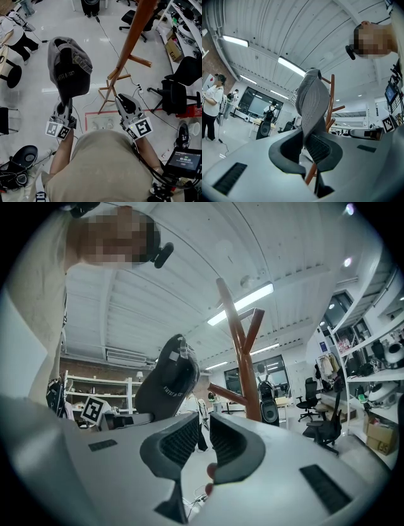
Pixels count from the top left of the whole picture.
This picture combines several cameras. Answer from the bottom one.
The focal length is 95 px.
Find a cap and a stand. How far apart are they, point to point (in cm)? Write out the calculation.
Cap: pixel (167, 376), depth ≈ 28.3 cm
Stand: pixel (242, 367), depth ≈ 19.9 cm
Offset across the image ≈ 19.9 cm
Depth offset = 28.3 − 19.9 = 8.4 cm
Straight-line distance = √(offset across the image² + depth offset²) = √(19.9² + 8.4²) = 21.6 cm
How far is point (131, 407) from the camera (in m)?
2.391
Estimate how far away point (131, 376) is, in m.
3.221
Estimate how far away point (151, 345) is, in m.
2.719
